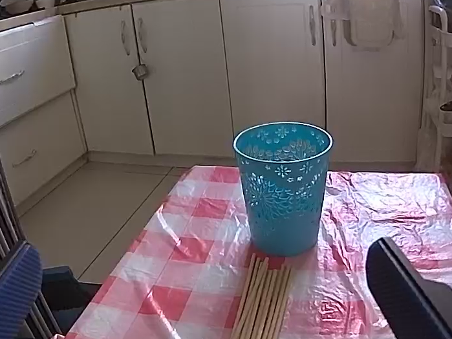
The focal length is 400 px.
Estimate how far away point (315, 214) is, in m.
0.520
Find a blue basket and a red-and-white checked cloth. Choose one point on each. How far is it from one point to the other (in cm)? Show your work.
Blue basket: at (266, 180), depth ≈ 49.0 cm
Red-and-white checked cloth: at (151, 338), depth ≈ 41.6 cm
Gap in the image plane ≈ 22.6 cm
Depth gap = 49.0 − 41.6 = 7.4 cm
Straight-line distance = √(gap in the image plane² + depth gap²) = √(22.6² + 7.4²) = 23.8 cm
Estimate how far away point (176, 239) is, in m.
0.600
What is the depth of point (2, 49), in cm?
130.5
